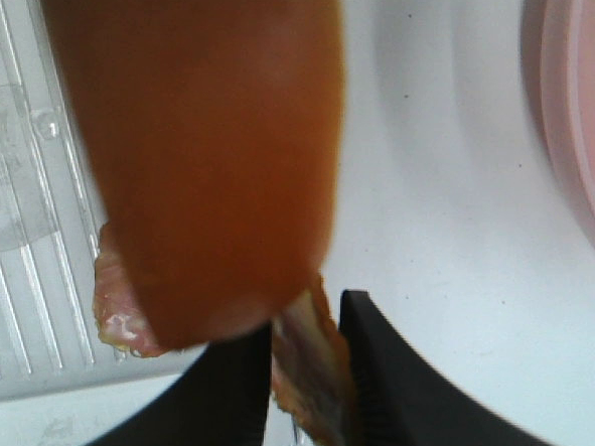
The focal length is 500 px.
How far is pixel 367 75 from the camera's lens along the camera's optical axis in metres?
0.163

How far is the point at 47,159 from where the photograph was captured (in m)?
0.163

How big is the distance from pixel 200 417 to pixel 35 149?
0.126 metres

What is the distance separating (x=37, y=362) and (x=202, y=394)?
0.429 ft

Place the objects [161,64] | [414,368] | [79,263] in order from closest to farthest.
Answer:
[414,368] < [161,64] < [79,263]

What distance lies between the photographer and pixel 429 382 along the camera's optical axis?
80 mm

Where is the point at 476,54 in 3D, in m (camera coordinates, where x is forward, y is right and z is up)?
(0.163, 0.060, 0.056)

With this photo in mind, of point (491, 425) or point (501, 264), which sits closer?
point (491, 425)

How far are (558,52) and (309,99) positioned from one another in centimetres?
7.5

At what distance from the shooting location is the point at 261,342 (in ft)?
0.385

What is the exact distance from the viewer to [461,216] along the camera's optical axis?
178 mm

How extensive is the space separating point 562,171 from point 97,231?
158mm

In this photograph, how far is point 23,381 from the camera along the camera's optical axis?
0.597 feet

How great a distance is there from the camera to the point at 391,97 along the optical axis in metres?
0.165

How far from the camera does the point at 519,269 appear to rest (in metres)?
0.184

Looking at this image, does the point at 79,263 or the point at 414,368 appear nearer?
the point at 414,368

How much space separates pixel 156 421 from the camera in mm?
70

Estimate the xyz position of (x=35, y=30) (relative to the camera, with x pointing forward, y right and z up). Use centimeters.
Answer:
(15.2, -8.0, 5.9)

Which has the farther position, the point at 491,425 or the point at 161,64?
the point at 161,64

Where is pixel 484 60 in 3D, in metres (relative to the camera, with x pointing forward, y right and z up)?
(0.164, 0.063, 0.054)

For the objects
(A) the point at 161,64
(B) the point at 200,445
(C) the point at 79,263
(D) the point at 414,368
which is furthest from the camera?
(C) the point at 79,263

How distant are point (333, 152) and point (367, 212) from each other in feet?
0.082

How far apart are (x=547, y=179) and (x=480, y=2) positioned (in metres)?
0.066
